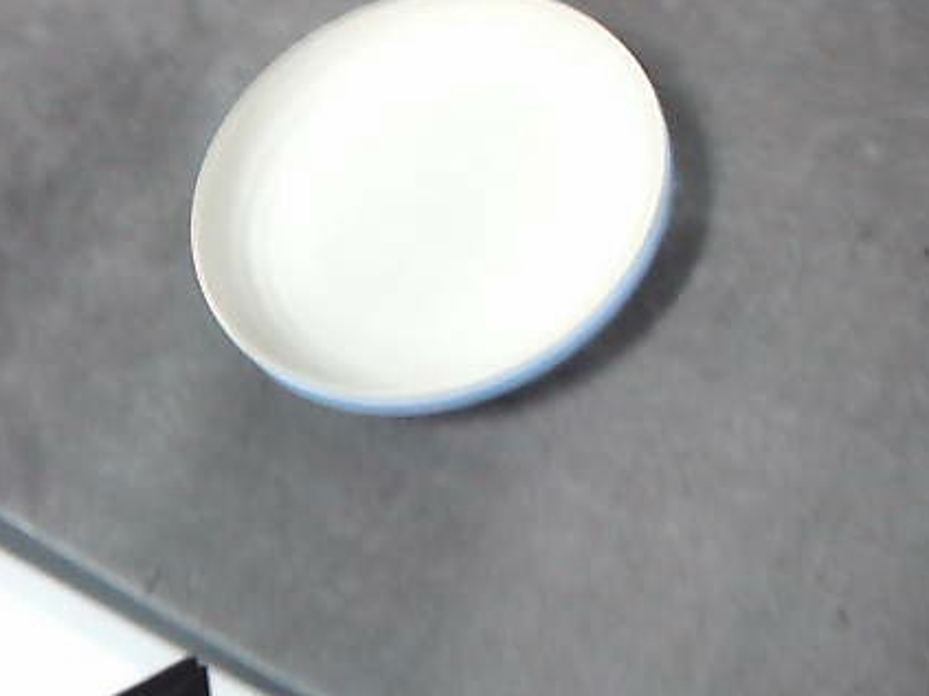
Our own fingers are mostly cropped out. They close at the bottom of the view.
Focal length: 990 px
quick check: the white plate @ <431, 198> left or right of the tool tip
Left
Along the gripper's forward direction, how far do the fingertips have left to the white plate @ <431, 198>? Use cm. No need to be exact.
Approximately 34 cm
